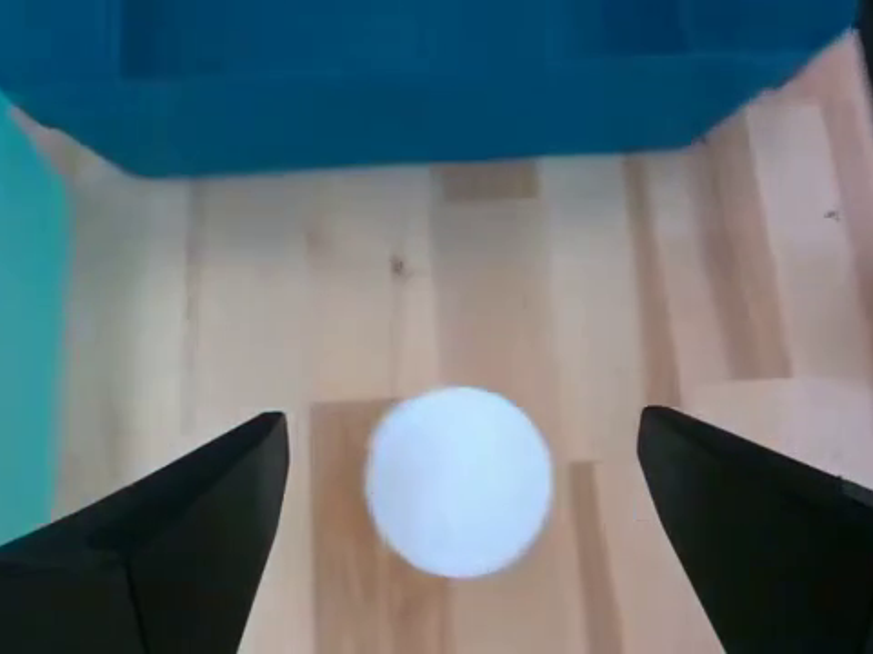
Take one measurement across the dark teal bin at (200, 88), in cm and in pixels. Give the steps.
Real size ≈ 23.0 cm
Edge pixels: (2, 88), (766, 88)
Size in pixels = 766 - 2 = 764 px
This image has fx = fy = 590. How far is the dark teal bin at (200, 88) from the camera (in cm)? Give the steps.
Depth = focal length × real size / size in pixels = 590 × 23.0 / 764 = 17.8 cm
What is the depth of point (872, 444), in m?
0.213
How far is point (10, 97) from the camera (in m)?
0.165
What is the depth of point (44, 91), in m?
0.162
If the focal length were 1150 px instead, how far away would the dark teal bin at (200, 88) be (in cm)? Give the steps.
Depth = focal length × real size / size in pixels = 1150 × 23.0 / 764 = 34.6 cm
